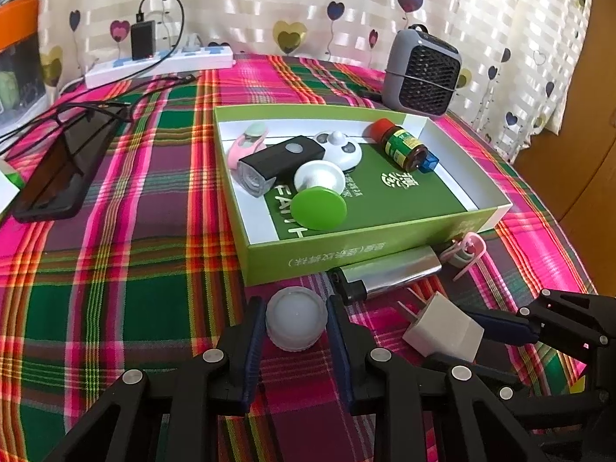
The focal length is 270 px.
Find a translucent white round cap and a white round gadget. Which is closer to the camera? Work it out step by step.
Translucent white round cap: pixel (297, 314), depth ~ 11.4 cm
White round gadget: pixel (343, 152), depth ~ 20.6 cm
Compare the depths: 11.4 < 20.6
Closer to the camera: translucent white round cap
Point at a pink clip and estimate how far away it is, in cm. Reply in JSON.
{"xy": [469, 249], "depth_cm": 17.5}
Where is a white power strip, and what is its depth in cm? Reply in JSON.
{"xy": [187, 59], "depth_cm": 33.4}
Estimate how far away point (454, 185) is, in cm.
24.3
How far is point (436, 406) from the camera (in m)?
0.062
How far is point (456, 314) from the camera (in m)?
0.124
